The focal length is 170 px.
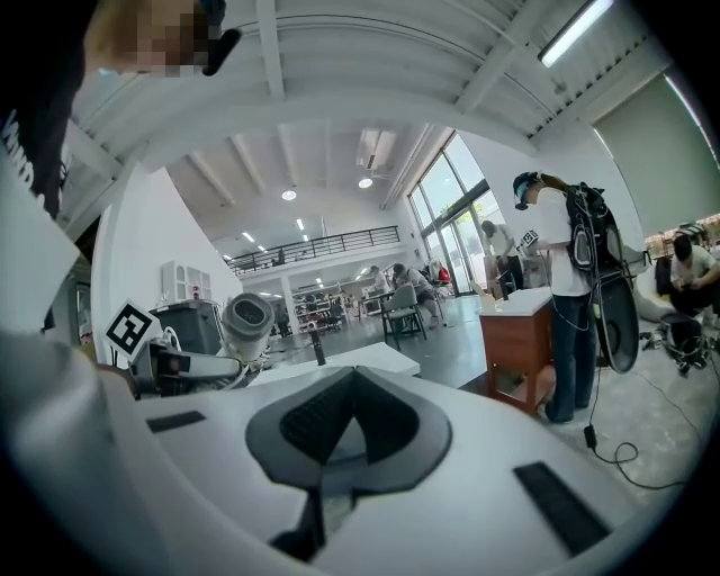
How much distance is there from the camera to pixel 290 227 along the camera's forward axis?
6.895 metres

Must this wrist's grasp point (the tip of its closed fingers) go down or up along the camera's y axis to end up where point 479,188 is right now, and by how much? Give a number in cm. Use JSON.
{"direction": "up", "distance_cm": 240.6}

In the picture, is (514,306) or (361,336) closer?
(514,306)

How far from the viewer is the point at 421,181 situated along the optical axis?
5.483 m

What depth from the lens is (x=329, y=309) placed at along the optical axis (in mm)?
5854

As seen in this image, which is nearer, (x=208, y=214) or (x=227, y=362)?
(x=227, y=362)

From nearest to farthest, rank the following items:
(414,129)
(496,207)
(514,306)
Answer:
(514,306) → (496,207) → (414,129)

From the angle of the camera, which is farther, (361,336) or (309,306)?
(309,306)

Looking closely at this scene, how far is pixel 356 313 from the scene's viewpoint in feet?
20.612

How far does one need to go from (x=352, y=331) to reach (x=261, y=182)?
669.2 centimetres

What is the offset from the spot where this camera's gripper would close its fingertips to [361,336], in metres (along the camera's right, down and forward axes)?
(0.084, 1.024, 3.243)

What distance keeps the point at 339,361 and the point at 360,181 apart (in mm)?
6366

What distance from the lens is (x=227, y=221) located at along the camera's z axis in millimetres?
6133

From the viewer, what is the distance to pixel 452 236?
481.9cm

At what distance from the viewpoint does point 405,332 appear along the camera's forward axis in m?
2.662

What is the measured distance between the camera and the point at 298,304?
6106 millimetres

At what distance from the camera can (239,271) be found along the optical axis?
20.420 feet

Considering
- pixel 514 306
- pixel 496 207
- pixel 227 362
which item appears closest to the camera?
pixel 227 362

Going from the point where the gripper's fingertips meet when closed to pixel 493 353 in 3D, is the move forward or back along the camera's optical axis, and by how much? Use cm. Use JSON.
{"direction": "forward", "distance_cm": 79.7}

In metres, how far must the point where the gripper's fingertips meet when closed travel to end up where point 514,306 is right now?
1.194

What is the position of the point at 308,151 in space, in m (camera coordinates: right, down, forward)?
(-1.731, -4.688, 4.977)

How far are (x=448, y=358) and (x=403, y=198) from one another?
6.649m

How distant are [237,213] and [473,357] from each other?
347.35 inches

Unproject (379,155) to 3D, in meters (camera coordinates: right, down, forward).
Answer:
(0.720, -4.233, 4.803)

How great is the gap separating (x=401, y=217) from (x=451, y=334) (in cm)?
604.6

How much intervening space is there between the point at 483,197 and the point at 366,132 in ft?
11.817

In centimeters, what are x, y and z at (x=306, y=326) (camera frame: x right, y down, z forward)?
(-185.7, 155.5, 589.8)
